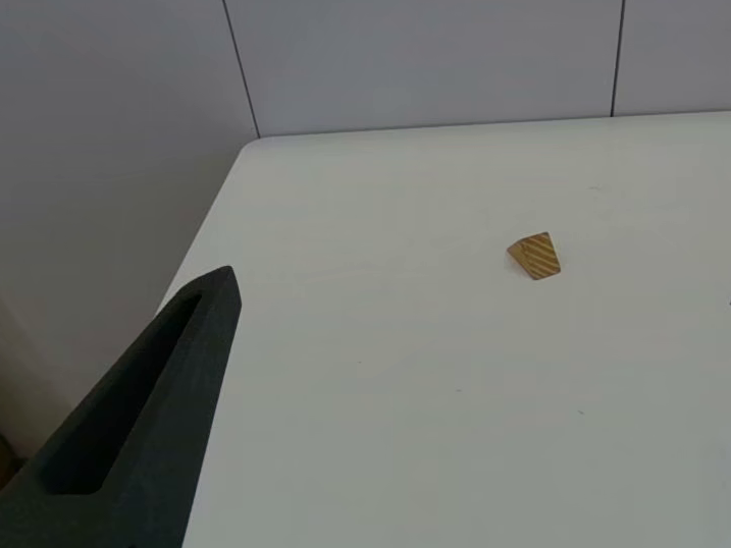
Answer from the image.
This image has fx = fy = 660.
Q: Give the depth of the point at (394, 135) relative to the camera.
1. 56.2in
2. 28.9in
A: 2
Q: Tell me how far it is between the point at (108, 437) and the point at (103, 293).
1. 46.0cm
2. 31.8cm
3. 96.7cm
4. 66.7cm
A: 3
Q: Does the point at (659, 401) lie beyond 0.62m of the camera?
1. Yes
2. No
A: 2
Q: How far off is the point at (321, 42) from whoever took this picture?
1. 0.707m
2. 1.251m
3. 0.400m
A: 1
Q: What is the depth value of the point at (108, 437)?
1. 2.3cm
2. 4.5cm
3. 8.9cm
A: 3
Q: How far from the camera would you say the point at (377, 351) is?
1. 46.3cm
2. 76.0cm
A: 1
